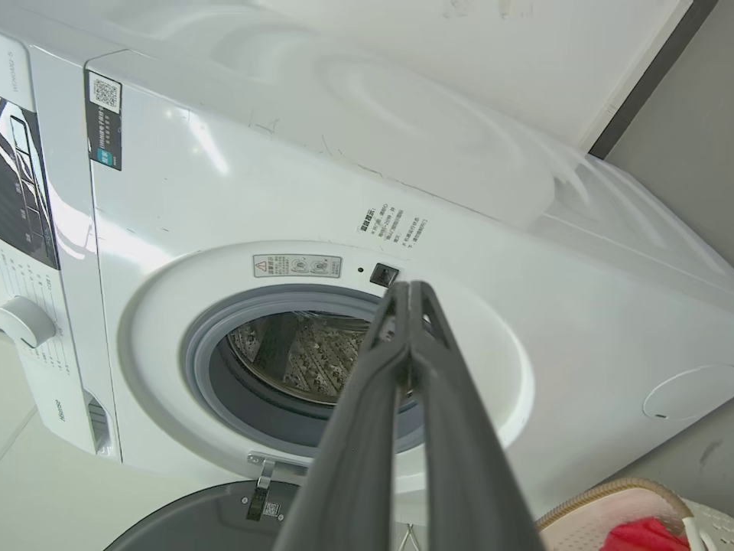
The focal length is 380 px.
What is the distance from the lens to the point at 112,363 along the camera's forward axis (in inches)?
17.69

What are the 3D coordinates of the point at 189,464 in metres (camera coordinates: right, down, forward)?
(-0.270, 0.288, 0.595)

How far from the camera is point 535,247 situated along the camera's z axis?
29.8 centimetres

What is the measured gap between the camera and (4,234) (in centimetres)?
36.4

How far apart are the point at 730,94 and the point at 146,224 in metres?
0.852

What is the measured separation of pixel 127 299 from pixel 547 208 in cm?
41.7

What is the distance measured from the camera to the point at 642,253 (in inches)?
14.20

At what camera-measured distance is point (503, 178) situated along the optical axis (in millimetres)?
381

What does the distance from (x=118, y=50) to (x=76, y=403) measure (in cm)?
45.7

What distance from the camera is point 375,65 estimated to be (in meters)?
0.603

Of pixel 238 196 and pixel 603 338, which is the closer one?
pixel 238 196

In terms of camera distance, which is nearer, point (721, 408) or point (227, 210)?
point (227, 210)

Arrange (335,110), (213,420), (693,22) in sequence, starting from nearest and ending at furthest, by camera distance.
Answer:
1. (335,110)
2. (213,420)
3. (693,22)

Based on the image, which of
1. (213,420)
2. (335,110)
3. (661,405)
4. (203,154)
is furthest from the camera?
(213,420)

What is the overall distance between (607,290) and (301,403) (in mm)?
491

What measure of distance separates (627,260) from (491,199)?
0.479ft

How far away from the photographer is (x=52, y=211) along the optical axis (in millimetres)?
330

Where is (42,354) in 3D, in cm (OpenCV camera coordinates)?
(-38.3, 9.3, 46.9)

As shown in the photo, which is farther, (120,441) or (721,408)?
(120,441)

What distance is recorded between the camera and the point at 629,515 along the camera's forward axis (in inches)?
17.09

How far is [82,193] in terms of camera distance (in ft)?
1.026

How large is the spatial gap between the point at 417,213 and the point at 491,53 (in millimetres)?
638

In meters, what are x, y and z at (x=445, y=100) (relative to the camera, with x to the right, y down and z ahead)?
(0.127, -0.284, 0.598)
